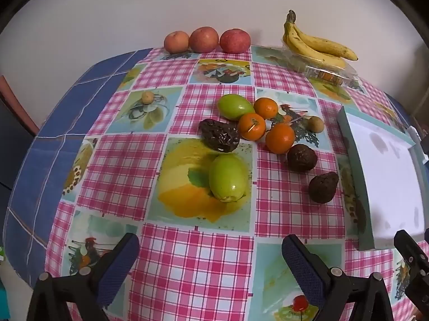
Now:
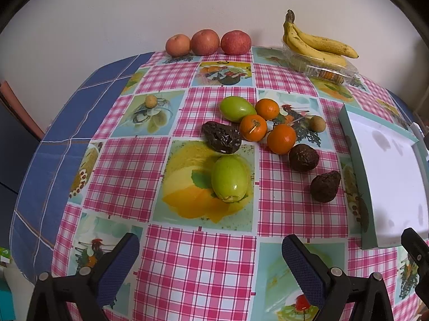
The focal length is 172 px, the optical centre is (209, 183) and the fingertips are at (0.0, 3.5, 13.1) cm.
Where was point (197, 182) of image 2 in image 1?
[194, 180]
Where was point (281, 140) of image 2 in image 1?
[280, 140]
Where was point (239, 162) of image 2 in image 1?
[237, 161]
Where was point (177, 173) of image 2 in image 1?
[173, 171]
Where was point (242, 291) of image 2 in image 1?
[239, 292]
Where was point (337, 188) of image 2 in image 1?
[335, 189]
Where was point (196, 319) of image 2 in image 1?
[193, 320]
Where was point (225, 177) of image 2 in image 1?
[223, 176]
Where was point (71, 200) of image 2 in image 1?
[65, 197]
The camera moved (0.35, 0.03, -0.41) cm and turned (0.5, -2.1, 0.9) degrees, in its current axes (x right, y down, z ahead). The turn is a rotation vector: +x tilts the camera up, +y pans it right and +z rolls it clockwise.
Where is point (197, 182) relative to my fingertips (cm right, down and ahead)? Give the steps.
In image 1: (194, 180)
Lens distortion: small
Without the rotation = (194, 180) rotated by (-0.5, 2.1, -0.9) degrees = (200, 182)
Disparity in x = 200 - 197 = 3 px, too small to triangulate
Depth ≈ 20.5 cm
Right of the camera ≈ -1.3 cm
Down from the camera ≈ -0.2 cm
Offset = (right, down, depth) - fingertips = (-1.3, -0.2, 20.5) - (0.0, 3.5, 13.1) = (-1.3, -3.7, 7.4) cm
Between the fingers? no
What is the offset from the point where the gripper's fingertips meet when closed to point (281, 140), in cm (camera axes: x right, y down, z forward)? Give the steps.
In image 1: (280, 140)
Lens distortion: small
Without the rotation = (280, 140) rotated by (-0.5, 2.1, -0.9) degrees = (287, 140)
Disparity in x = 287 - 281 = 6 px, too small to triangulate
Depth ≈ 18.4 cm
Right of the camera ≈ 8.5 cm
Down from the camera ≈ -5.1 cm
Offset = (right, down, depth) - fingertips = (8.5, -5.1, 18.4) - (0.0, 3.5, 13.1) = (8.5, -8.6, 5.3) cm
Between the fingers? no
